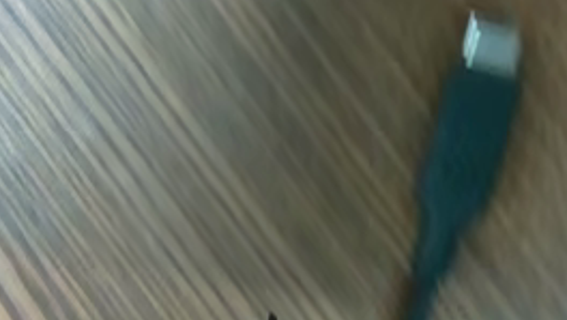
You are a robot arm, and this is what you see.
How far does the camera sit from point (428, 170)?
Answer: 113 millimeters
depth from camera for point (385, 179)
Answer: 116 millimeters
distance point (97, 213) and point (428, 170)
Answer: 59 millimeters
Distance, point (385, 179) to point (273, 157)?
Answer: 19 millimeters
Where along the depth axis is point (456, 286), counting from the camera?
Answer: 116 millimeters
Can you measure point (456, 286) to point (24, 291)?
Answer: 77 millimeters
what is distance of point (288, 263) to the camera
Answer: 122 millimeters
